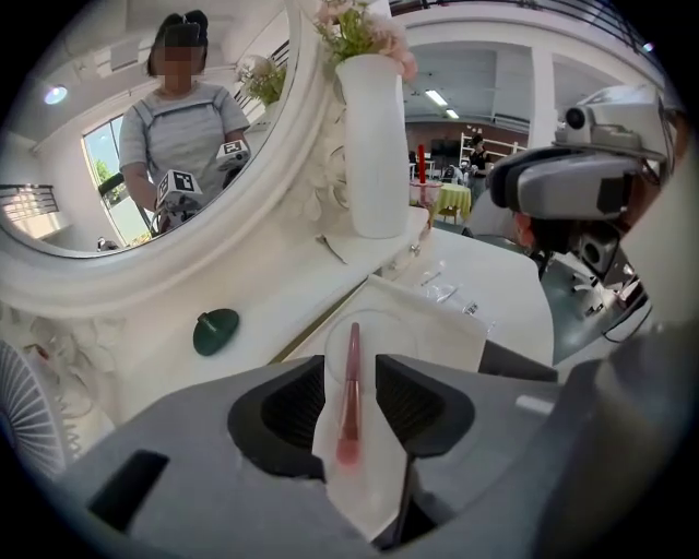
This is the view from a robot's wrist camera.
- which nearer the spot at (441, 329) or the spot at (394, 235): The spot at (441, 329).
- 3D distance between the spot at (379, 346) and the spot at (394, 235): 0.168 m.
- distance from camera to the spot at (379, 346): 0.138 m.
- distance camera to the spot at (342, 263): 0.207 m.
